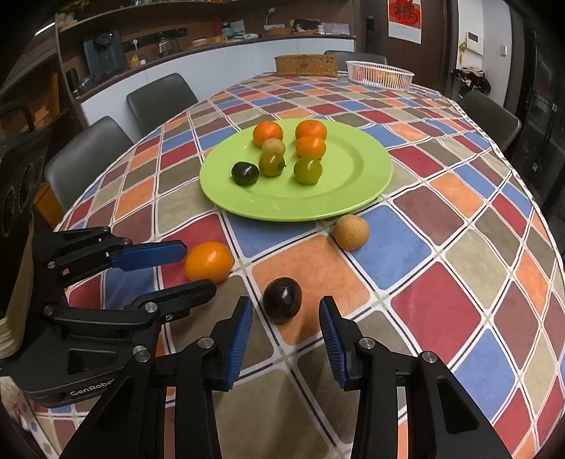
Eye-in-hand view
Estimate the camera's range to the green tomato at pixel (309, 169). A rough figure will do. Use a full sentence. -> The green tomato at pixel (309, 169) sits 194 millimetres from the camera.
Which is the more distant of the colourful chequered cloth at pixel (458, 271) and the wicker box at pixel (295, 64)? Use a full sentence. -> Of the pair the colourful chequered cloth at pixel (458, 271) and the wicker box at pixel (295, 64), the one farther out is the wicker box.
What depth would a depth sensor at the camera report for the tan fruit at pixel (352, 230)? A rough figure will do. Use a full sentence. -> The z-distance from the camera to the tan fruit at pixel (352, 230) is 150 millimetres.
